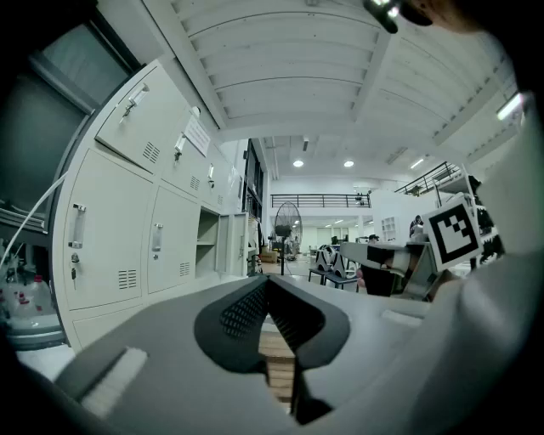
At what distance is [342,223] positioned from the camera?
576.5 centimetres

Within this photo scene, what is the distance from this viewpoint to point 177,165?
490 mm

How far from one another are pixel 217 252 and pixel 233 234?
0.197m

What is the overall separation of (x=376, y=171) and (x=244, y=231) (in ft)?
25.967

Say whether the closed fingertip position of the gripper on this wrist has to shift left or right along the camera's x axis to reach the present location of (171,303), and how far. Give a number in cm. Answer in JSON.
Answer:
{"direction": "left", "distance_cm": 6.6}

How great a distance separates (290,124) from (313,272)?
2275mm

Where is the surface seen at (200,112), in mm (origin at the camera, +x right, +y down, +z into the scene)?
(-436, -649, 609)

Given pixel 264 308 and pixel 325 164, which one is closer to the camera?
pixel 264 308

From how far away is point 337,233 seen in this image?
571.8 centimetres

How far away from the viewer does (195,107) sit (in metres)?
0.566

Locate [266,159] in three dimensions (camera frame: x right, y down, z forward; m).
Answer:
(-0.165, -2.581, 5.486)

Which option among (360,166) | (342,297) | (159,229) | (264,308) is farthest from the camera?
(360,166)

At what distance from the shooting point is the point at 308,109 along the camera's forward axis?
139.2cm

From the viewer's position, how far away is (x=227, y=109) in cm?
143.7

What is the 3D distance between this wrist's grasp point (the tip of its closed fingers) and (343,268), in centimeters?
188.5

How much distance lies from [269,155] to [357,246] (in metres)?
6.038

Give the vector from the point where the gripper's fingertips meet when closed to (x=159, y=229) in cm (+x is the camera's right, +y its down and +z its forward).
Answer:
(-44.0, -0.1, 29.8)

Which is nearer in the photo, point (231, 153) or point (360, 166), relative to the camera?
point (231, 153)

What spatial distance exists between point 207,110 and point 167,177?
148.4 cm

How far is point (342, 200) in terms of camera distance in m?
5.900

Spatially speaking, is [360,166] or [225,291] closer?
[225,291]

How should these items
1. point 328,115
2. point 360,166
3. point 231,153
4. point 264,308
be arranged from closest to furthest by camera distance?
1. point 264,308
2. point 328,115
3. point 231,153
4. point 360,166

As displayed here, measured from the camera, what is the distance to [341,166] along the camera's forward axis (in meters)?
5.703

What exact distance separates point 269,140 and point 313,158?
2.288m

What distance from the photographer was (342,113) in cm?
136.0

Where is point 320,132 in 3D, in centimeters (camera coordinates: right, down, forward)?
(69.4, -116.4, 153.3)

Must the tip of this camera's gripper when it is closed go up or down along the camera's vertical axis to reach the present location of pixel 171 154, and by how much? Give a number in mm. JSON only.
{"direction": "up", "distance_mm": 326}
